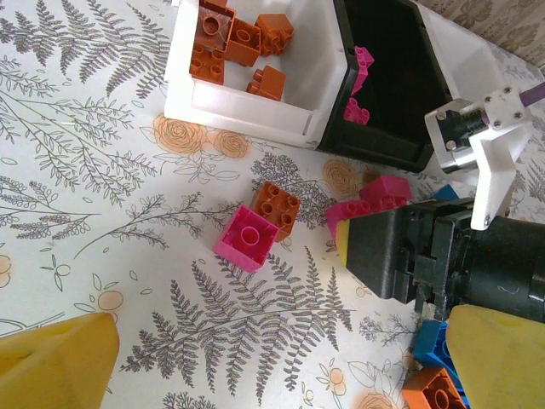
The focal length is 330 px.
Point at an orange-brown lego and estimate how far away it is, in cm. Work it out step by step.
Pixel: (273, 204)
Edges: (253, 199), (293, 223)
Span in pixels = sqrt((293 - 253)^2 + (223 - 199)^2) = 47 px
True span: about 3.3 cm
Depth = focal length * true span / span in pixels = 330 * 3.3 / 47 = 23.2 cm
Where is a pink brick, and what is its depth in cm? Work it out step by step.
Pixel: (244, 243)
Edges: (233, 263), (262, 217)
Span in pixels = sqrt((262 - 233)^2 + (263 - 217)^2) = 54 px
True span: about 3.6 cm
Depth = focal length * true span / span in pixels = 330 * 3.6 / 54 = 22.0 cm
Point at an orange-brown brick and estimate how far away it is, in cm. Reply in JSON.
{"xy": [277, 29], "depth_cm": 30.1}
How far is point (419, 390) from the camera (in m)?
0.228
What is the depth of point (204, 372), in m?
0.193
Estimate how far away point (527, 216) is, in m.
0.435
